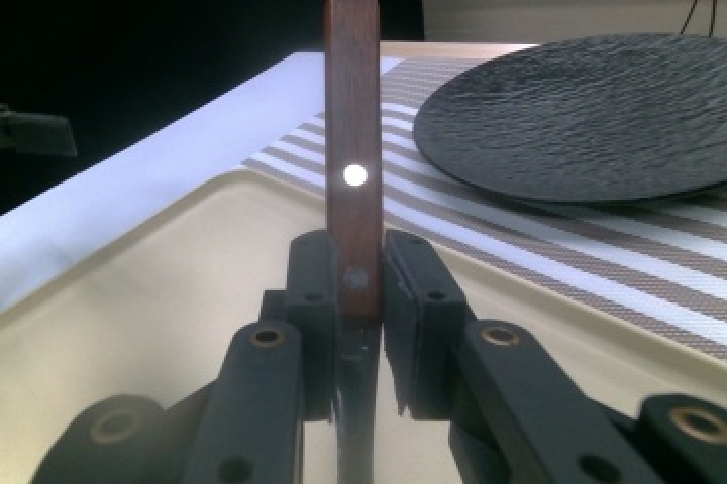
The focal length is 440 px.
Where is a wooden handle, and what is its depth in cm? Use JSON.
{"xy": [354, 126], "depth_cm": 9.5}
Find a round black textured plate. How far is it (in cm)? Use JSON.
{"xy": [594, 119], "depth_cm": 28.0}
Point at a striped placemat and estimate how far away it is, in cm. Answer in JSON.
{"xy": [645, 259], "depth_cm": 19.9}
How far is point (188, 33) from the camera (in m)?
0.815
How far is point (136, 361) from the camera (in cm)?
23.8
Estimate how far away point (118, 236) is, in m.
0.326
